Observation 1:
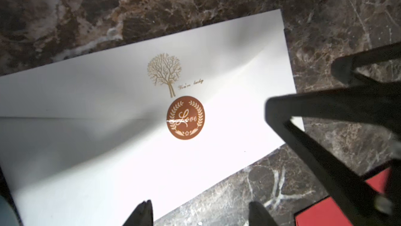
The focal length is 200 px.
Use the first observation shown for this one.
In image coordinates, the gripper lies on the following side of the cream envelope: right.
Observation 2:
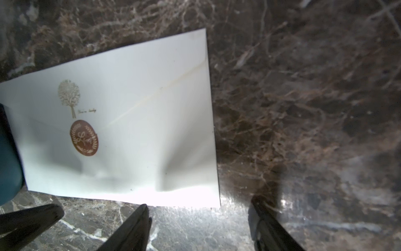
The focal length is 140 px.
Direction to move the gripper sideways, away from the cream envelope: right.
